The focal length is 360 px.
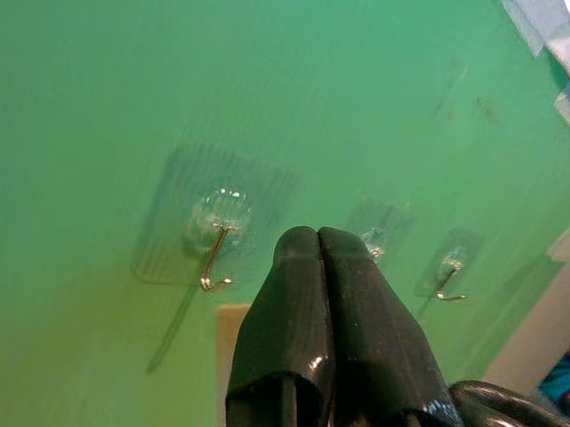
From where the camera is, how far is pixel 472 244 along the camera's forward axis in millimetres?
271

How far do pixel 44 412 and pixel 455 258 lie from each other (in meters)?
0.255

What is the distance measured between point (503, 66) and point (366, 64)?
95 millimetres

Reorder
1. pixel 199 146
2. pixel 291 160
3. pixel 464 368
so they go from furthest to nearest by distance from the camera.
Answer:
1. pixel 464 368
2. pixel 291 160
3. pixel 199 146

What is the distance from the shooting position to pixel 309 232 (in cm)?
9.6

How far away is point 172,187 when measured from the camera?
0.403ft

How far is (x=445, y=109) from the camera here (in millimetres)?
181

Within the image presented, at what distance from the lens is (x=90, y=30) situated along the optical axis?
0.298ft

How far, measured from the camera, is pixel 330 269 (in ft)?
0.242

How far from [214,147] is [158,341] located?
8.5 cm

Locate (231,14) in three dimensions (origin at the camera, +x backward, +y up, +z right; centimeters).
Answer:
(-10.9, 6.0, -1.7)

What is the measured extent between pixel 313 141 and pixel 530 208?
0.804ft

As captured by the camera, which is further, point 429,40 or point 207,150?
point 429,40

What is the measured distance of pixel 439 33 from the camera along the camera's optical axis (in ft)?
0.512

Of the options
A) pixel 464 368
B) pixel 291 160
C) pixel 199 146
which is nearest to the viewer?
pixel 199 146

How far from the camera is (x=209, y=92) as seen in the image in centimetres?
11.5

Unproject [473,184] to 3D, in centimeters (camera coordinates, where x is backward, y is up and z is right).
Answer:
(-22.9, 1.8, 11.7)

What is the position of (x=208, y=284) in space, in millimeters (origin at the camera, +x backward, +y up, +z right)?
(-151, -30, -33)

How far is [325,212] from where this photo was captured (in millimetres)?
170

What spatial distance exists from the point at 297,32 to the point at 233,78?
27 millimetres

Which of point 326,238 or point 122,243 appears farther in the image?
point 122,243

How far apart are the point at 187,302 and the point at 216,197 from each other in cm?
4.8

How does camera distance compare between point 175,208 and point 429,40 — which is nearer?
point 175,208
